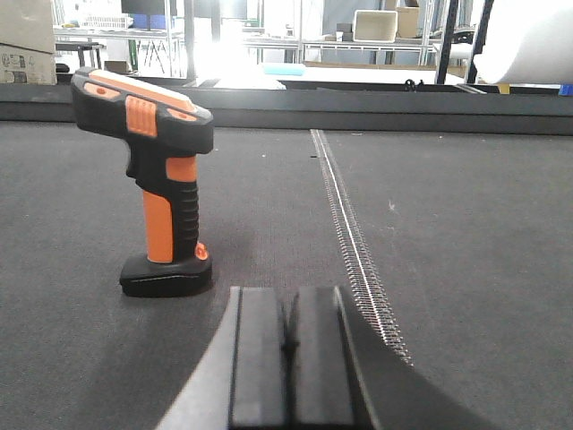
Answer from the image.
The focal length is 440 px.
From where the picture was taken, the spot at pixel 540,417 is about 28.3 cm away.
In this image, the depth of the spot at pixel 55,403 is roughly 28.3 cm.
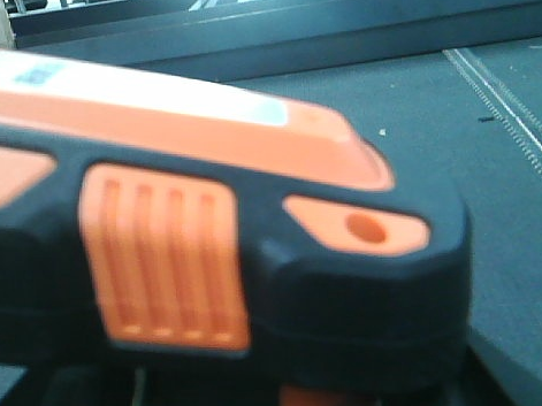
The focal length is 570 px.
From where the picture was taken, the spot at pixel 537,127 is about 48.2 cm away.
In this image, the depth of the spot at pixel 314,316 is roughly 7.1 cm.
